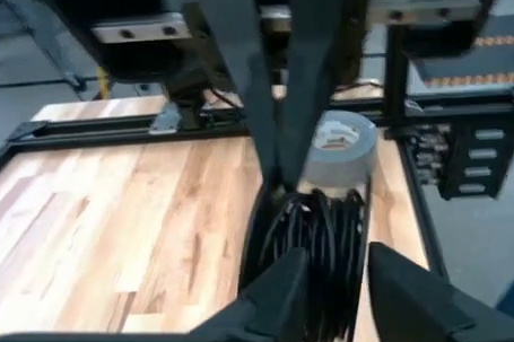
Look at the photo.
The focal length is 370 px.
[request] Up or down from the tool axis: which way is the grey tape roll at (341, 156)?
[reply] down
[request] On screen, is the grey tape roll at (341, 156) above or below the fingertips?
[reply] above
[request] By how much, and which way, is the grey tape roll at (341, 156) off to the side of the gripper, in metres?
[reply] 0.049 m right
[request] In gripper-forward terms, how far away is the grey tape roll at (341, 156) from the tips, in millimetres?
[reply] 441 mm
